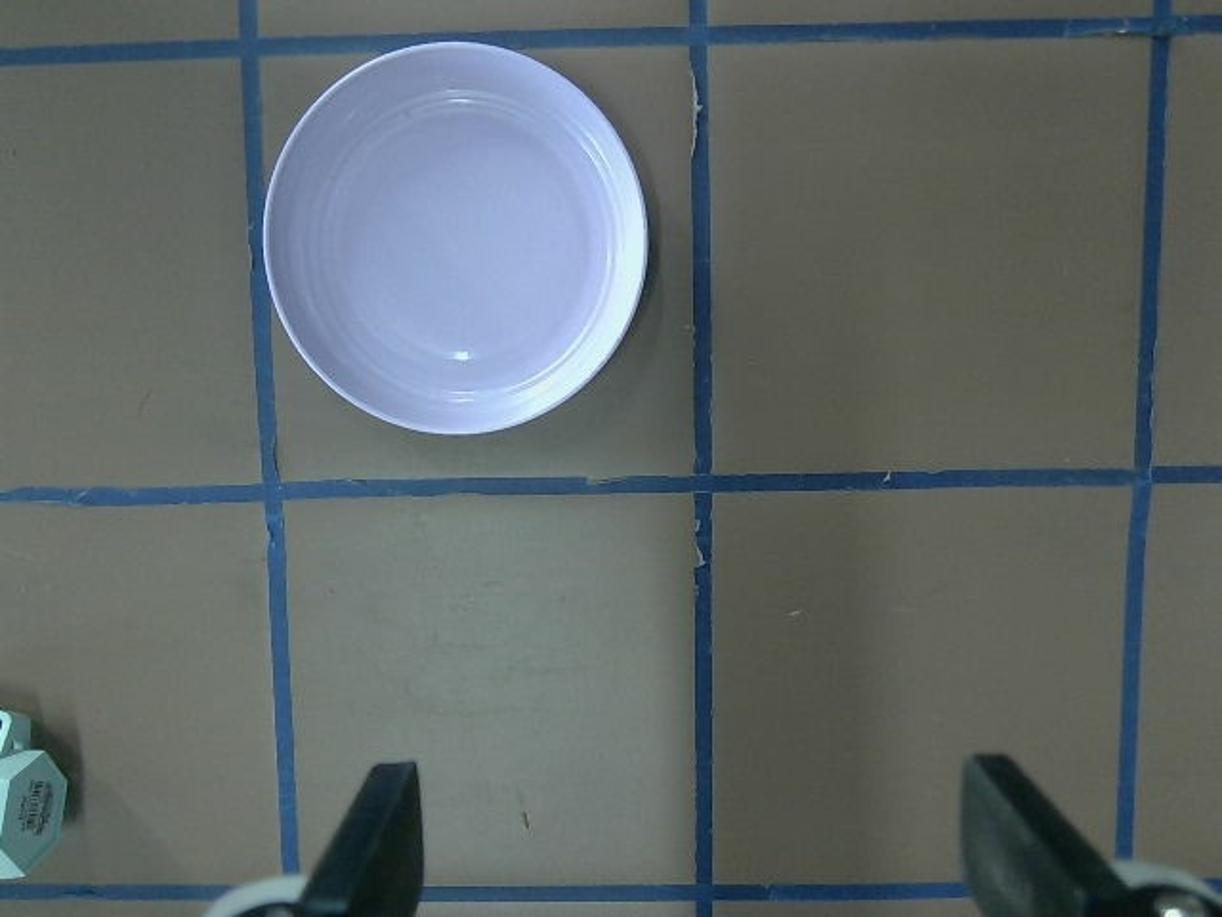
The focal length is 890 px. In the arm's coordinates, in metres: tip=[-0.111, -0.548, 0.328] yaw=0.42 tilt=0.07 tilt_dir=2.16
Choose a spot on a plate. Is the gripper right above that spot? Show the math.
Plate: pixel (455, 237)
Spot straight below the gripper: (651, 536)
Error right in the image ≈ -0.104 m
Error up in the image ≈ 0.168 m
Image right, in the arm's axes = (cos(yaw), sin(yaw)) = (cos(0.42), sin(0.42)) = (0.913, 0.408)
Image up, in the arm's axes = (-sin(yaw), cos(yaw)) = (-0.408, 0.913)
Move = error right × image right + error up × image up = -0.104 × (0.913, 0.408) + 0.168 × (-0.408, 0.913) = (-0.163, 0.111) m
Target = tip + move = (-0.111, -0.548) + (-0.163, 0.111) = (-0.274, -0.437) m
Distance to move = √((-0.163)² + 0.111²) = 0.197 m
Lined up (within 0.02 m)? 0.197 ≥ 0.02, so no
